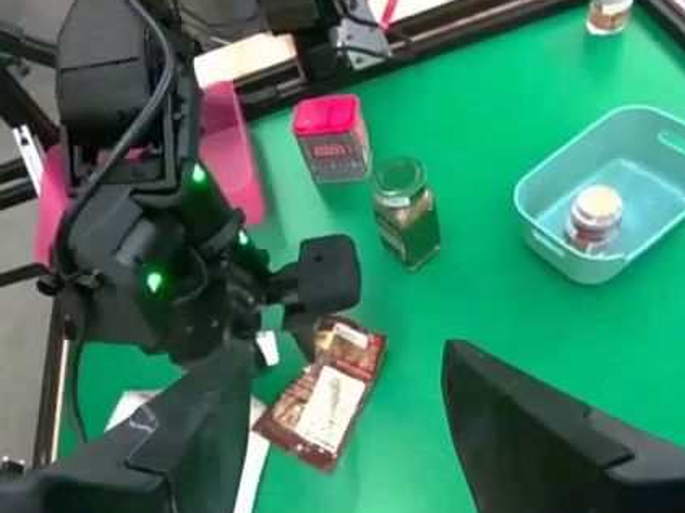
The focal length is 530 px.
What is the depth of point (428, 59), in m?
0.654
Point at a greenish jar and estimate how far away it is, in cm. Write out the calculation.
Location: (402, 195)
Opposite edges: (375, 219), (436, 209)
Size in pixels = √((436 - 375)² + (219 - 209)²) = 62 px
True size ≈ 5.1 cm
Depth = focal length · true size / size in pixels = 530 · 5.1 / 62 = 43.6 cm
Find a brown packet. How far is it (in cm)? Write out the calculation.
Location: (305, 424)
Opposite edges: (292, 452), (356, 323)
Size in pixels = √((356 - 292)² + (452 - 323)²) = 144 px
True size ≈ 12.0 cm
Depth = focal length · true size / size in pixels = 530 · 12.0 / 144 = 44.2 cm
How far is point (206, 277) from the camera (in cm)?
33.7
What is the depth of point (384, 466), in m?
0.416
